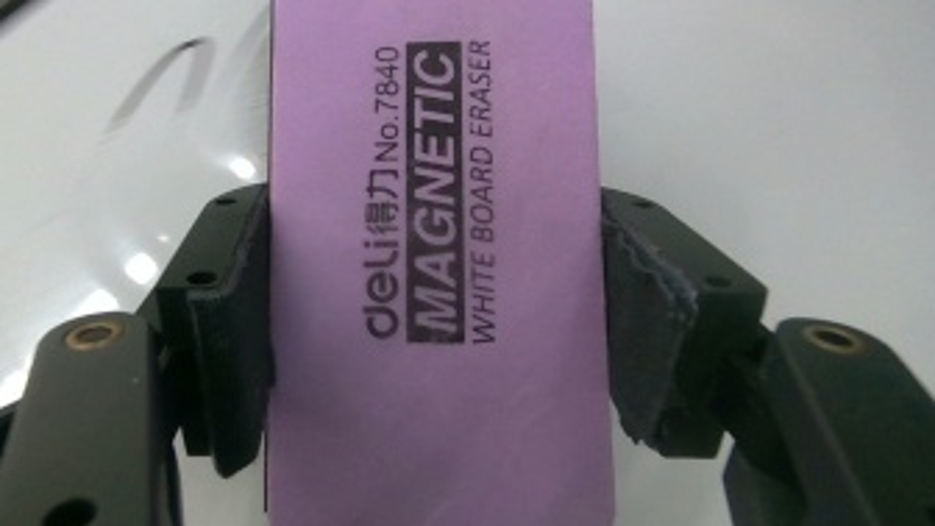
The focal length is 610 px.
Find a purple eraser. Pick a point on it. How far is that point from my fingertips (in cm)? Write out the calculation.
Where the fingertips would meet: at (416, 263), depth ≈ 10.8 cm
Purple eraser: at (441, 432), depth ≈ 10.2 cm
Ahead = object depth − fingertip depth = 10.2 − 10.8 = -0.6 cm
Right of the fingertips ≈ 0.4 cm
Down from the fingertips ≈ 2.9 cm
Straight-line distance = √(ahead² + right² + down²) = √((-0.6)² + 0.4² + 2.9²) = 3.0 cm
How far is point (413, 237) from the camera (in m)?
0.106
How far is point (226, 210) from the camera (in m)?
0.103
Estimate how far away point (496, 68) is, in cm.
10.9
